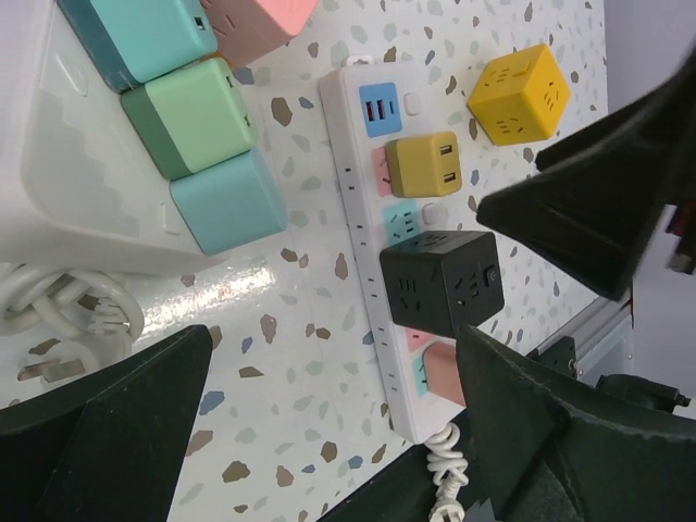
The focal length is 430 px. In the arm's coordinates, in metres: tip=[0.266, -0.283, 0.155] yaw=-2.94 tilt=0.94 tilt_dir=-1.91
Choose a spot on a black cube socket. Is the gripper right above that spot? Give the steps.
Black cube socket: at (443, 282)
Going straight down, the gripper lands at: (204, 287)
Gap right in the image ≈ 0.122 m
Gap up in the image ≈ 0.004 m
Image right, in the arm's axes = (cos(yaw), sin(yaw)) = (cos(-2.94), sin(-2.94)) = (-0.980, -0.200)
Image up, in the arm's axes = (-sin(yaw), cos(yaw)) = (0.200, -0.980)
Move = gap right * image right + gap up * image up = 0.122 * (-0.980, -0.200) + 0.004 * (0.200, -0.980) = (-0.119, -0.028) m
New position = tip + move = (0.266, -0.283) + (-0.119, -0.028) = (0.147, -0.311) m
Length of the move = sqrt((-0.119)^2 + (-0.028)^2) = 0.122 m
Lined up (within 0.02 m)? 0.122 >= 0.02, so no
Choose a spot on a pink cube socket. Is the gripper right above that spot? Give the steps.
Pink cube socket: at (250, 27)
Going straight down, the gripper lands at: (204, 287)
Gap right in the image ≈ -0.001 m
Gap up in the image ≈ 0.128 m
Image right, in the arm's axes = (cos(yaw), sin(yaw)) = (cos(-2.94), sin(-2.94)) = (-0.980, -0.200)
Image up, in the arm's axes = (-sin(yaw), cos(yaw)) = (0.200, -0.980)
Move = gap right * image right + gap up * image up = -0.001 * (-0.980, -0.200) + 0.128 * (0.200, -0.980) = (0.027, -0.125) m
New position = tip + move = (0.266, -0.283) + (0.027, -0.125) = (0.293, -0.408) m
Length of the move = sqrt(0.027^2 + (-0.125)^2) = 0.128 m
Lined up (within 0.02 m)? 0.128 >= 0.02, so no
